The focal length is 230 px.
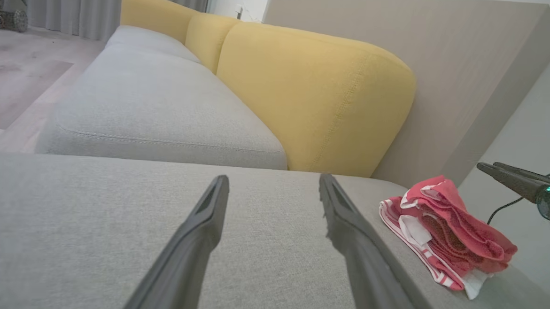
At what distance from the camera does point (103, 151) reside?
0.418 metres

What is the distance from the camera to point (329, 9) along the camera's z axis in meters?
1.120

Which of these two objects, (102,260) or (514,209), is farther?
(514,209)

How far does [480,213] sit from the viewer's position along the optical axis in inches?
30.27

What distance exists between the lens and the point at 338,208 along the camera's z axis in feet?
0.269

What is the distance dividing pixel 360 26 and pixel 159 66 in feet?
2.708

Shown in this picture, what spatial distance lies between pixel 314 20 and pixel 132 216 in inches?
50.72

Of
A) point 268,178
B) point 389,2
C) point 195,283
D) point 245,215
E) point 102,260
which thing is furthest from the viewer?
point 389,2

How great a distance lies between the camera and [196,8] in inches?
122.17

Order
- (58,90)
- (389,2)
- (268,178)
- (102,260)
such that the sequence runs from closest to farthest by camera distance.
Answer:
(102,260)
(268,178)
(389,2)
(58,90)

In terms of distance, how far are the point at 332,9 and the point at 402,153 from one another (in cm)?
77.8

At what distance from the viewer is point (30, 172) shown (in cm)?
23.7

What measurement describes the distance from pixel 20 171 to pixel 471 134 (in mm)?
931

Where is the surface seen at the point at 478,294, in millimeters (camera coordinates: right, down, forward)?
(283, 194, 299)

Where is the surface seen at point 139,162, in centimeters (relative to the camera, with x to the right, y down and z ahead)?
(-19.3, 1.2, 32.3)

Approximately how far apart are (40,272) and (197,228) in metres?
0.175

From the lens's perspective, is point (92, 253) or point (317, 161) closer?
point (92, 253)

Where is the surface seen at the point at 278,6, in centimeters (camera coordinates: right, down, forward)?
(2.5, -97.5, 152.7)

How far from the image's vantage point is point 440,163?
66.7 centimetres

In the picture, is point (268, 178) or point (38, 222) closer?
point (38, 222)

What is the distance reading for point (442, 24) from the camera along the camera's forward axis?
69.0 cm

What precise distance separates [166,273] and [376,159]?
0.797 metres

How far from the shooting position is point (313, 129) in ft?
2.165
